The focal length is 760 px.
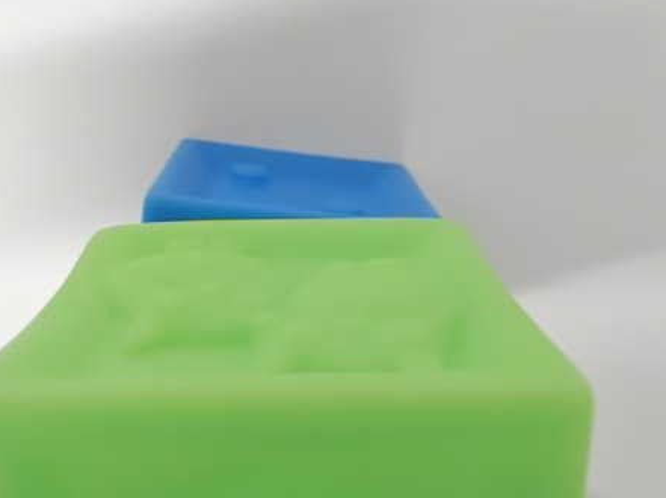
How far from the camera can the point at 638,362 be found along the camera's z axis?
0.649 feet

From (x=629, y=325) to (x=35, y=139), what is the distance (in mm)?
151

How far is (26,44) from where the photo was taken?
16.9 cm

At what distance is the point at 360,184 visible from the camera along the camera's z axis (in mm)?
165

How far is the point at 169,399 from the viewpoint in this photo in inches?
2.66

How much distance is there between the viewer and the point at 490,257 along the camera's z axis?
0.188m

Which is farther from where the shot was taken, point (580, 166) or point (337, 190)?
point (580, 166)

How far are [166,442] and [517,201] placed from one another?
13.3 centimetres

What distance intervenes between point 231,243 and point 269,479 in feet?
0.116

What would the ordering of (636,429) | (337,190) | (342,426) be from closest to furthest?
1. (342,426)
2. (337,190)
3. (636,429)

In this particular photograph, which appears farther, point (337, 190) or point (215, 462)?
point (337, 190)

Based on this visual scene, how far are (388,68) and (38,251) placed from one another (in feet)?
0.310

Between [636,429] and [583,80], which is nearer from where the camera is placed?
[583,80]

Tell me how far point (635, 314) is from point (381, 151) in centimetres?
7.6

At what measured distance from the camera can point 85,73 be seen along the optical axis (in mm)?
171

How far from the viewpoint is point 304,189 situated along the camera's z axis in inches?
6.24

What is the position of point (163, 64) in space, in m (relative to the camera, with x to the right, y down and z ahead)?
(-0.038, -0.042, 0.171)

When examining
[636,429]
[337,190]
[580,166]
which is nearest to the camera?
[337,190]

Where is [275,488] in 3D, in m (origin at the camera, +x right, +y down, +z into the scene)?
(-0.005, 0.022, 0.070)

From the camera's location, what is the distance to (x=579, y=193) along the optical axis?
0.184 meters

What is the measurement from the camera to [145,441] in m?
0.068

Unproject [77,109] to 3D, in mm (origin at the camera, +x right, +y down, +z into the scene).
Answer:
(-59, -32, 174)

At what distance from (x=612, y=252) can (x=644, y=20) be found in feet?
0.177
